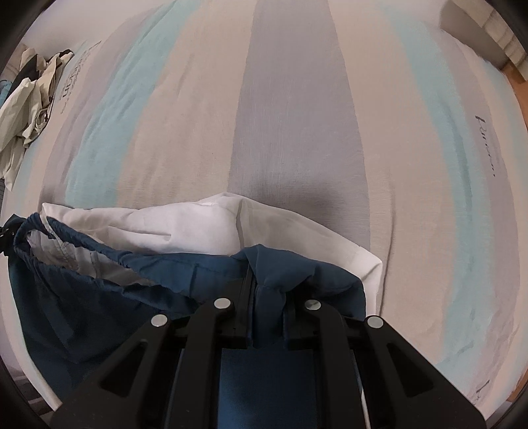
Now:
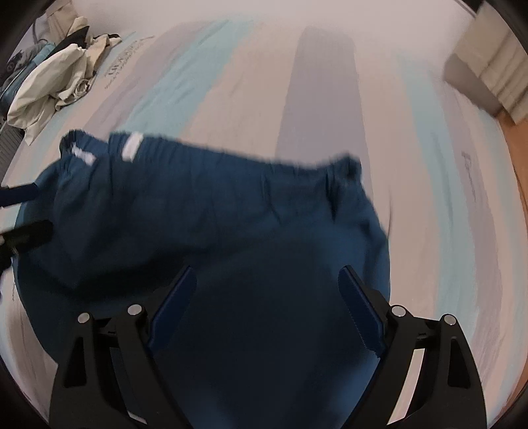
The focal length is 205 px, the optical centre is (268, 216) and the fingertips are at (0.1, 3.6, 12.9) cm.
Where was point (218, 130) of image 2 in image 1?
[164, 141]
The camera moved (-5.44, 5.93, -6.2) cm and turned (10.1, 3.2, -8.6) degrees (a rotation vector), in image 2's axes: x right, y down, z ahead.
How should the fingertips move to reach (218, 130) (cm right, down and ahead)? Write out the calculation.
Match in image 1: (164, 141)
Lens distortion: too large to triangulate
Estimated depth ~ 29.0 cm
Right of the camera ~ -7.7 cm
Down from the camera ~ -13.3 cm
From the fingertips = (right, down, depth) - fingertips = (-7.7, -13.3, 29.0) - (0.1, 3.6, 12.9) = (-7.8, -16.9, 16.1) cm
Between the fingers? no
